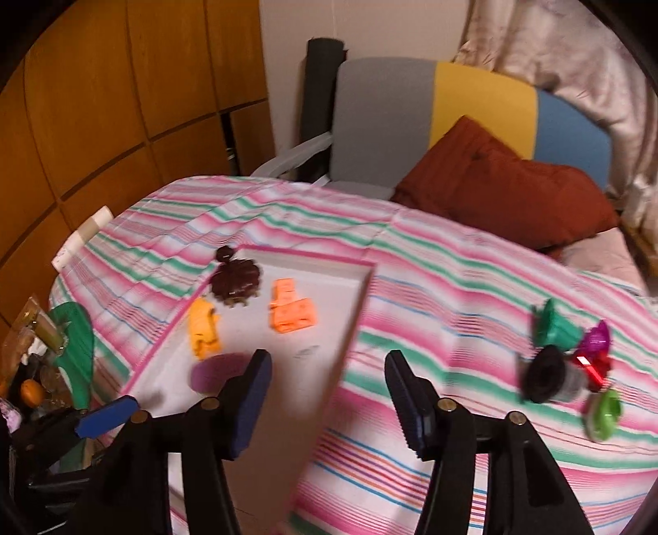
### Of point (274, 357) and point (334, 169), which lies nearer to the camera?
point (274, 357)

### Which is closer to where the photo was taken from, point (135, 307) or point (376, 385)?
point (376, 385)

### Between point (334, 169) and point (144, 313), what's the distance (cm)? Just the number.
89.3

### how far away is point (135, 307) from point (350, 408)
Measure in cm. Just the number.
32.4

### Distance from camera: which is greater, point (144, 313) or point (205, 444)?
point (144, 313)

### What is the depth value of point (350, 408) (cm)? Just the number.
19.4

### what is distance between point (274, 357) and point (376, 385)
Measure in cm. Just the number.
9.8

